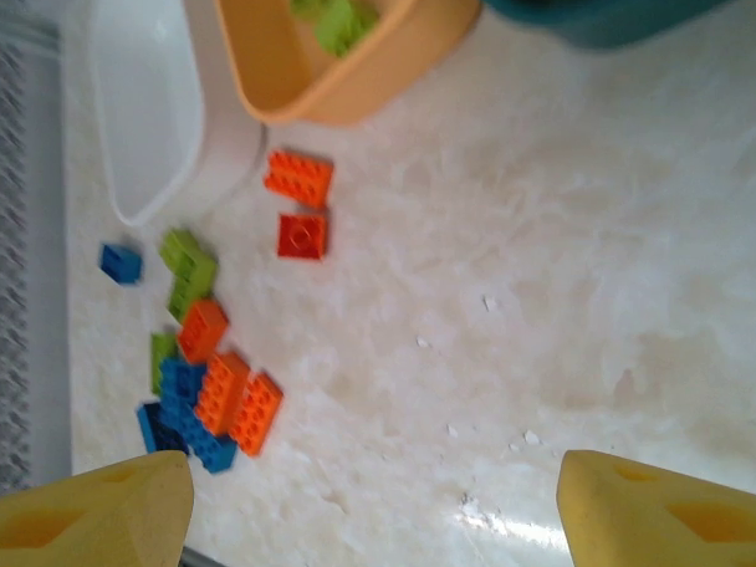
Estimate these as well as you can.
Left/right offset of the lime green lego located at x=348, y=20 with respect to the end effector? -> Left 1.3 centimetres.
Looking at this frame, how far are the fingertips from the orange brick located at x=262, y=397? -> About 29.9 centimetres.
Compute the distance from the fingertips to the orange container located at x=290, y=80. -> About 31.1 centimetres.
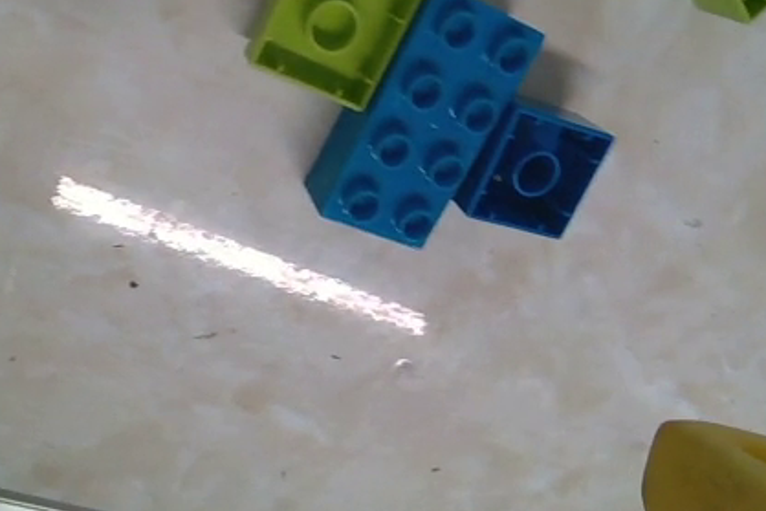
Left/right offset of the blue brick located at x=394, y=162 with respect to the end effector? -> Right 2.6 centimetres.
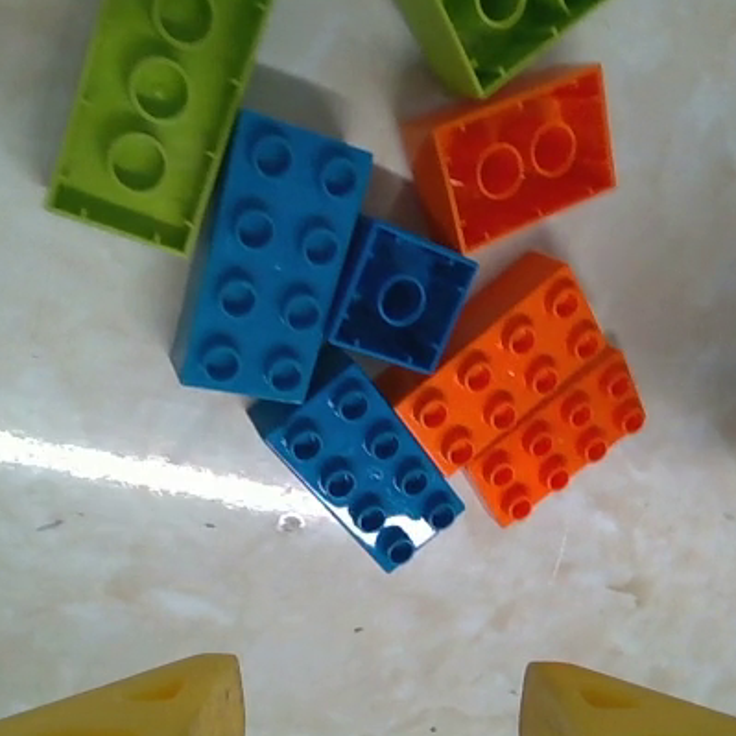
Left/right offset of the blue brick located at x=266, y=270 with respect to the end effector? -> Left 2.8 centimetres.
